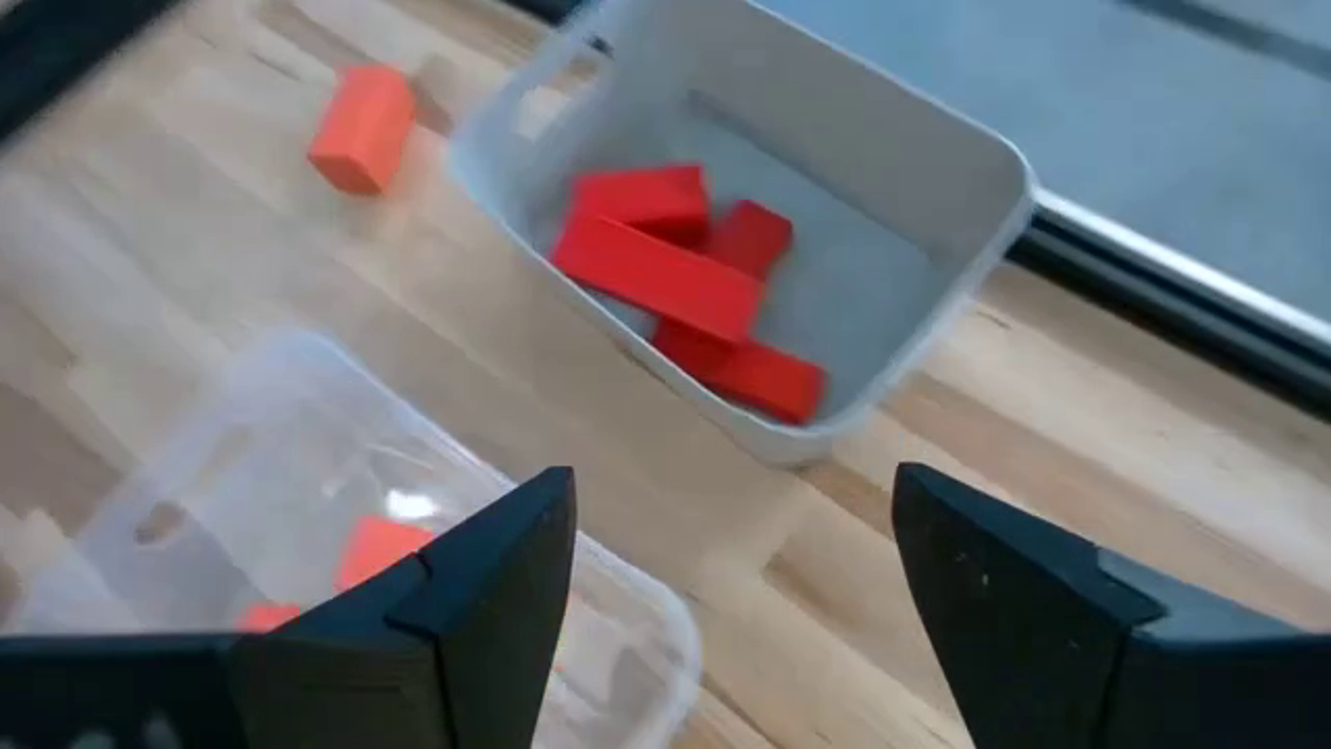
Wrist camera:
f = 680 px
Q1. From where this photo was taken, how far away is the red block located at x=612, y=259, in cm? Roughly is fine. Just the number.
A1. 29

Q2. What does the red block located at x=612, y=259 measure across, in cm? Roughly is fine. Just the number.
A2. 3

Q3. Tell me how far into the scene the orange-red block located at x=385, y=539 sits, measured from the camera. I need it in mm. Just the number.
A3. 263

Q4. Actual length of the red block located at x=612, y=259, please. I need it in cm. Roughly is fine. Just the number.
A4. 9

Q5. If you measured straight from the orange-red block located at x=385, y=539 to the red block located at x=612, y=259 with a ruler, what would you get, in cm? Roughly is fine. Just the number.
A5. 15

